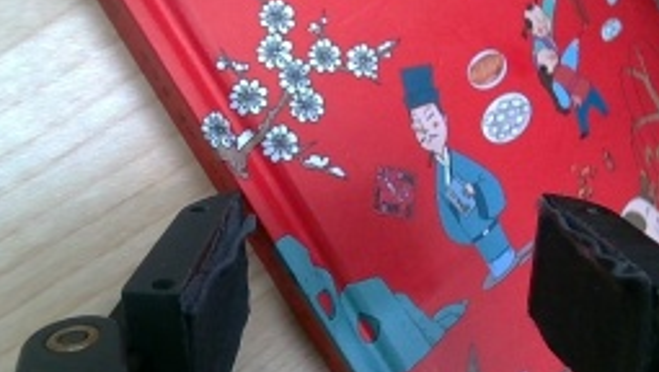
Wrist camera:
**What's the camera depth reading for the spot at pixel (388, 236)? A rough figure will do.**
roughly 10 cm

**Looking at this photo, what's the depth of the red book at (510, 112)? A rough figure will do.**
roughly 13 cm

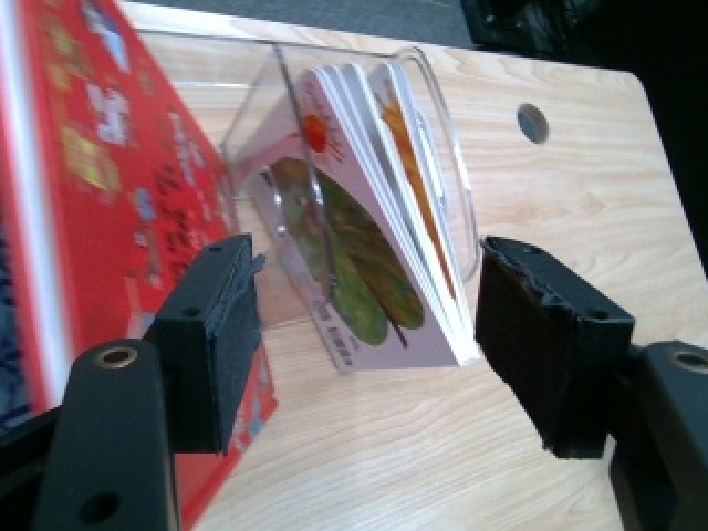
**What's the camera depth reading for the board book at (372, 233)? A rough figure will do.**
roughly 27 cm

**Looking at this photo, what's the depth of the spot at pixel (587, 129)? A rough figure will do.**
roughly 61 cm

